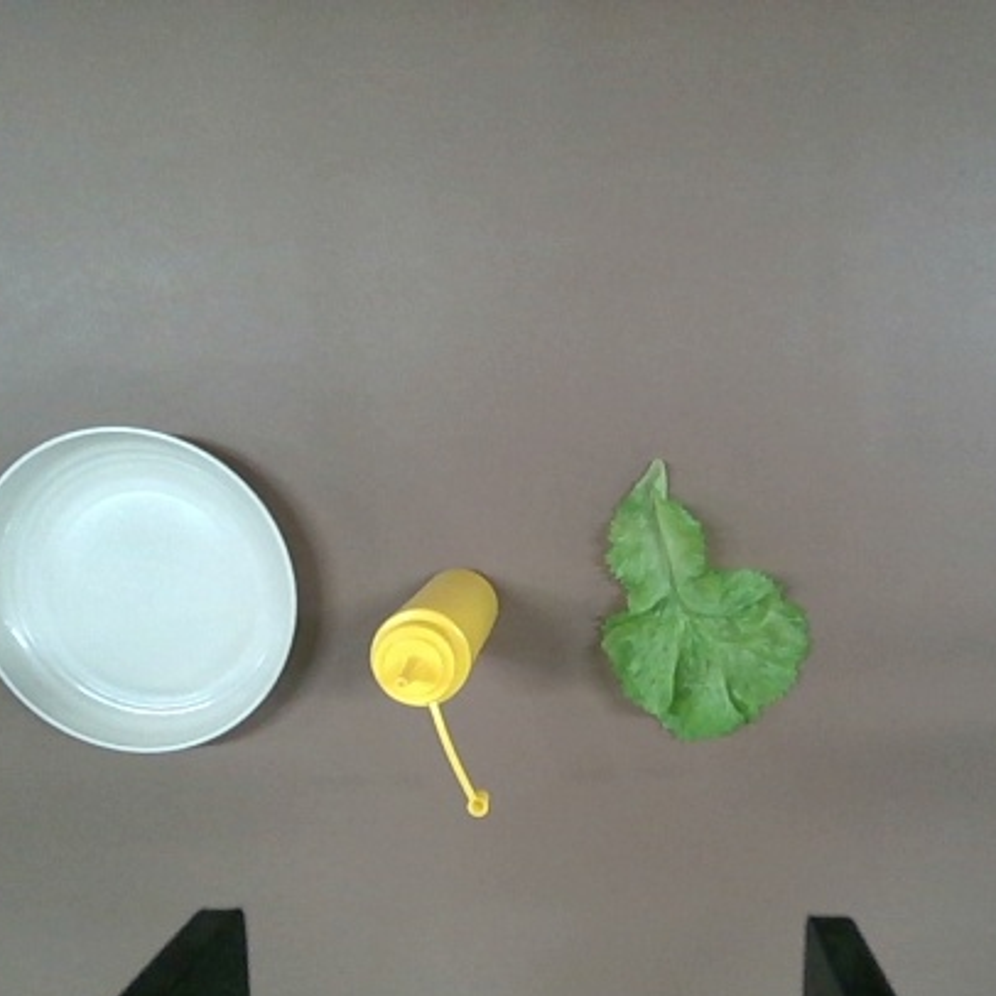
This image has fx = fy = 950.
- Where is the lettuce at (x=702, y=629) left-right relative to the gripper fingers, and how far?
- Right: 78 mm
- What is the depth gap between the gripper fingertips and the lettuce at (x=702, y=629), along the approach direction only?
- 411 mm
